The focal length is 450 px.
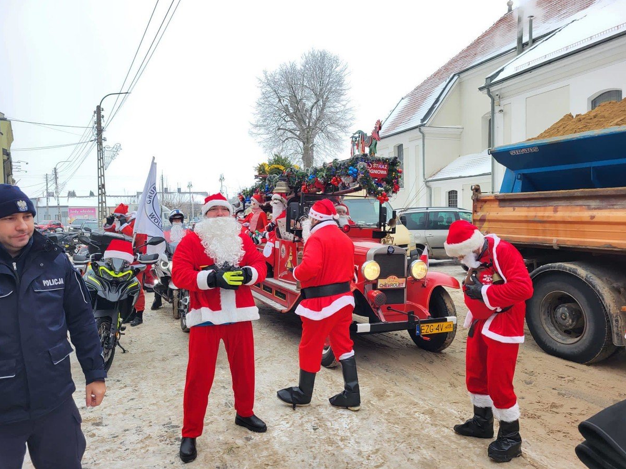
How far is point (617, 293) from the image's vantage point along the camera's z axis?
16.0 ft

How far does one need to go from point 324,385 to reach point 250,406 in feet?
4.06

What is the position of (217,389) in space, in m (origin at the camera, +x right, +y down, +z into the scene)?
(-0.95, 1.55, 4.54)

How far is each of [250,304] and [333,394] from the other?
1564 millimetres

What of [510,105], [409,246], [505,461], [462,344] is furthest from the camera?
[510,105]

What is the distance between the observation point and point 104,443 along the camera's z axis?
11.5 feet

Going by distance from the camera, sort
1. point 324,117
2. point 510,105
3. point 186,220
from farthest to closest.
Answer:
1. point 186,220
2. point 324,117
3. point 510,105

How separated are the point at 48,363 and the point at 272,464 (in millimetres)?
1758

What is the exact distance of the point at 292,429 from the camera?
371 centimetres

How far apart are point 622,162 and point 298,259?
4.02 m

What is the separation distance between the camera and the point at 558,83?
16122mm

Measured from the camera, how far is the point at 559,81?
1611 centimetres

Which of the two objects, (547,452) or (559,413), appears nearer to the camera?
(547,452)

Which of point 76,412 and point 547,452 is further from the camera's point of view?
point 547,452

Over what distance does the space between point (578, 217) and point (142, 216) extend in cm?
556

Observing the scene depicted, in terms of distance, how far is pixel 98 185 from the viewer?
79.6 feet

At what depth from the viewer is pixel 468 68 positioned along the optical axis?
24.3 meters

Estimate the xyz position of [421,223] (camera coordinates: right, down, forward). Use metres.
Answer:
(3.38, -0.34, 14.19)

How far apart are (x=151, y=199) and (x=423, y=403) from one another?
184 inches

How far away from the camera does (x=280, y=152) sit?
119 ft

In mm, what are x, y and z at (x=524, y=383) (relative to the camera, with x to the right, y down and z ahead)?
(2189, 1545, 4708)

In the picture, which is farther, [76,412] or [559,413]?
[559,413]

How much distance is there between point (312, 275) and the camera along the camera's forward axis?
4.02 m
